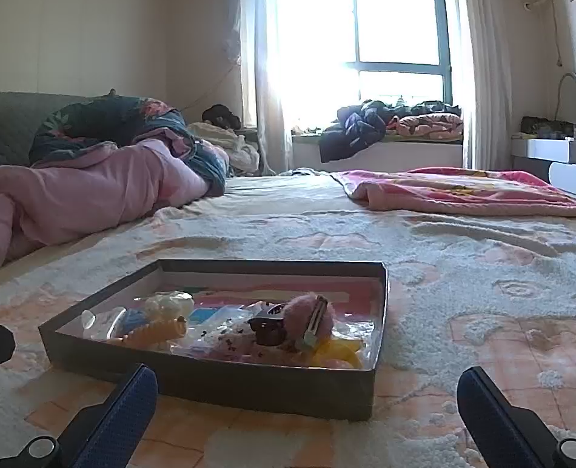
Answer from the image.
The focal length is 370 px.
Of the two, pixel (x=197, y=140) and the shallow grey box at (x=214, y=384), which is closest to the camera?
It looks like the shallow grey box at (x=214, y=384) is nearer.
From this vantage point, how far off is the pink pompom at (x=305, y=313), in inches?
Depth: 10.5in.
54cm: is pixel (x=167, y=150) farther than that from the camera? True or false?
True
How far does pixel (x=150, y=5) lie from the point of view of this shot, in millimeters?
Approximately 2588mm.
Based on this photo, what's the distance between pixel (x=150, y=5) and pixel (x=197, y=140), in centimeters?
That's roughly 210.6cm.
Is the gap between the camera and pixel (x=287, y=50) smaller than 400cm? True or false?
True
